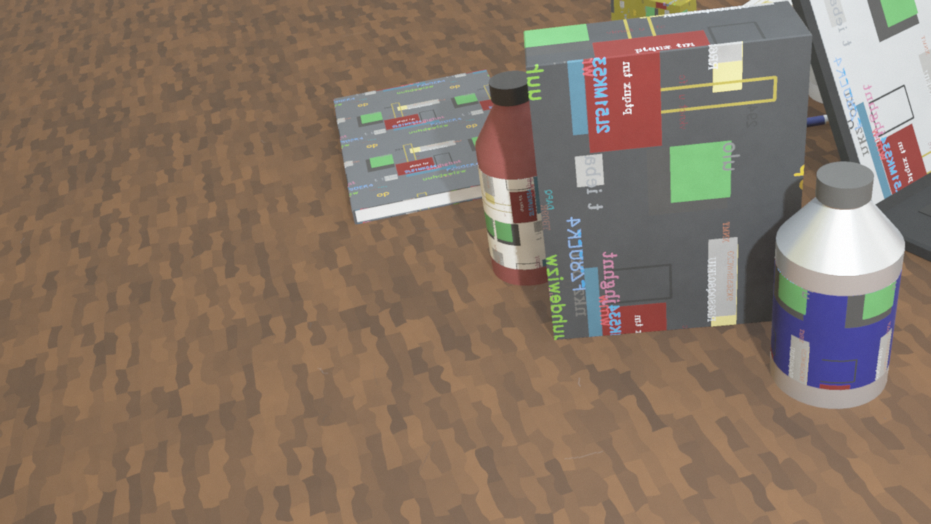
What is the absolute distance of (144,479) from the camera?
637 millimetres

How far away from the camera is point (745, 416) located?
2.011ft

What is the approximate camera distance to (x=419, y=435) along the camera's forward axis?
637 millimetres

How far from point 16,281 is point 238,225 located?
192 mm

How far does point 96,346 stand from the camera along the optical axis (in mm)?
764

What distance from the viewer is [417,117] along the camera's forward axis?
3.247 ft

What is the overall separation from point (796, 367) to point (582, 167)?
0.18 m

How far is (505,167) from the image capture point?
2.298ft

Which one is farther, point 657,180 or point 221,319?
point 221,319

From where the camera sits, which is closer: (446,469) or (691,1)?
(446,469)

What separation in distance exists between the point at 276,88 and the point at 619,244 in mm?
604

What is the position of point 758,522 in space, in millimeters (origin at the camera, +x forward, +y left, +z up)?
(546, -159, -141)

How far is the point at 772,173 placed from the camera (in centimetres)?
61.9

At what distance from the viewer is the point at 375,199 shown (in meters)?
0.86

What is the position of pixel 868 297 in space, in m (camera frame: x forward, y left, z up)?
(0.562, -0.225, -0.020)

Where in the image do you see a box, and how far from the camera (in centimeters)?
[668, 164], 61.8 centimeters

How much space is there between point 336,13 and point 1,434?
2.558 ft

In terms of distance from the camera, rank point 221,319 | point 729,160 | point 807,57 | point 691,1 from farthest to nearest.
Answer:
point 691,1 → point 221,319 → point 729,160 → point 807,57
